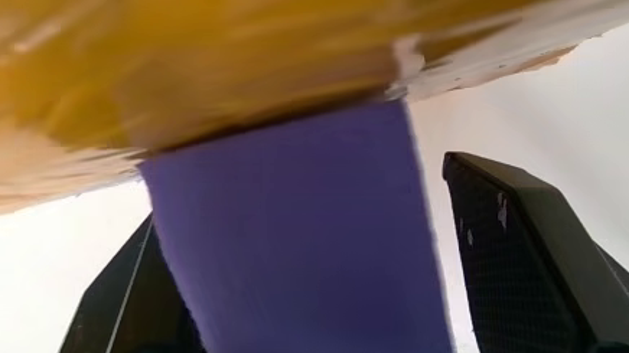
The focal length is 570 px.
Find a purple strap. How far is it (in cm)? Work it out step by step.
Location: (306, 281)
Opposite edges: (197, 326), (440, 274)
Span in pixels = √((440 − 197)² + (326 − 274)²) = 249 px
Physical span ≈ 2.8 cm
Depth = focal length × physical span / span in pixels = 570 × 2.8 / 249 = 6.4 cm
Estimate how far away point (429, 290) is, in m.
0.064
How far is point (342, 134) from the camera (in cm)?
6.1
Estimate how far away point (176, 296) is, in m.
0.068
